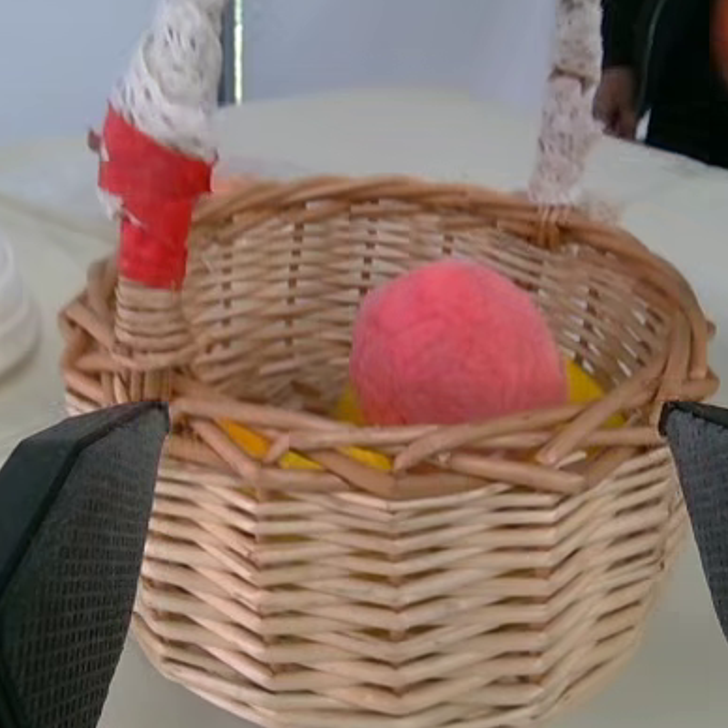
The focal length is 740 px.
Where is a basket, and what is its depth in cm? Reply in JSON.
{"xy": [434, 601], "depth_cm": 16.9}
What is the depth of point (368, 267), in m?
0.316
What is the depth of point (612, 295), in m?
0.258
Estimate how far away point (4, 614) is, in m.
0.059
